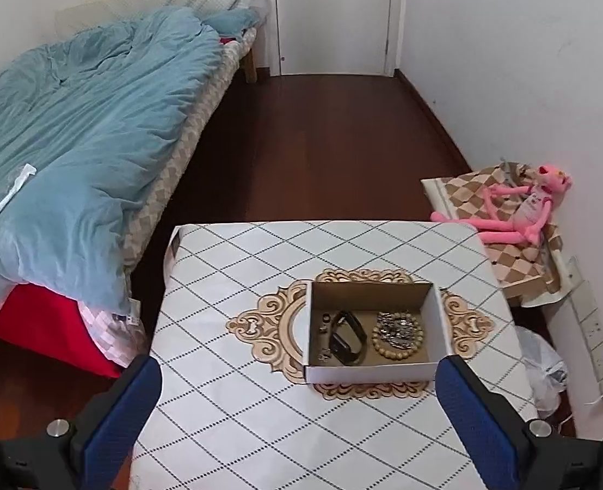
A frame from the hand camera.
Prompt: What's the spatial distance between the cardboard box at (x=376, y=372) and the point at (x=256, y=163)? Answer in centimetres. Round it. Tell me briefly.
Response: Approximately 129 cm.

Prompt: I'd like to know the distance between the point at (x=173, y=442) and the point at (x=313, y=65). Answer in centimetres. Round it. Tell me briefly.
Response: About 250 cm, straight-line.

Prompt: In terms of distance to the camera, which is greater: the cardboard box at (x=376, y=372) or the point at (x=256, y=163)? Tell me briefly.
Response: The point at (x=256, y=163), I'd say.

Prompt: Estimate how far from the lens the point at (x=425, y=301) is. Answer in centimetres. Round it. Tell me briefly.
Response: Somewhere near 46 cm.

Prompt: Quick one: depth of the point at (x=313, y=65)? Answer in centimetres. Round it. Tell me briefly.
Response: I'd estimate 225 cm.

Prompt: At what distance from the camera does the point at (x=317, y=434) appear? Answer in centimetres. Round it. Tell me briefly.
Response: Estimated at 37 cm.

